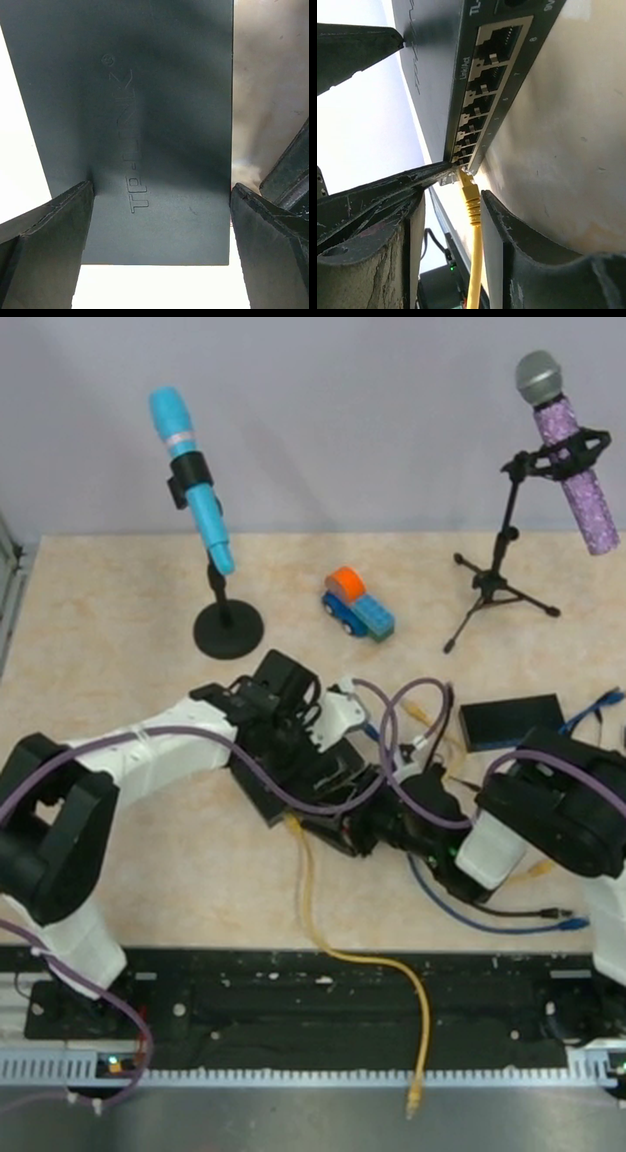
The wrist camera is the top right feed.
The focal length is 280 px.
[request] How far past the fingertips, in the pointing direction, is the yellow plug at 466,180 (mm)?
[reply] 7 mm.
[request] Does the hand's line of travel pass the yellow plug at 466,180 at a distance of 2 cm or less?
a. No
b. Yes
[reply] b
